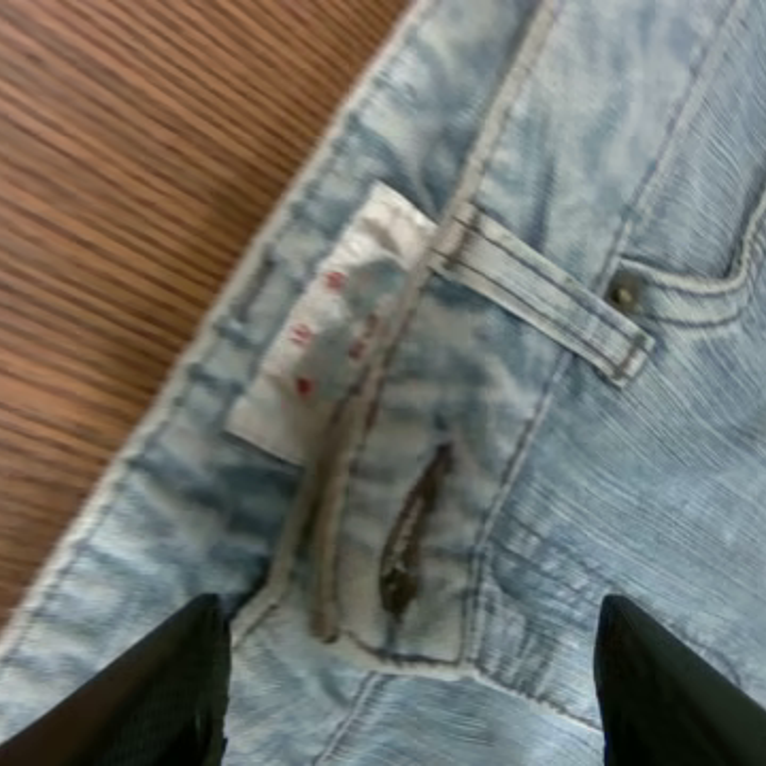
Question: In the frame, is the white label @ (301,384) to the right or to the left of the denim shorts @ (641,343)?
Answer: Left

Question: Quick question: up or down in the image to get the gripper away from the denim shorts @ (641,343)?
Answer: Down

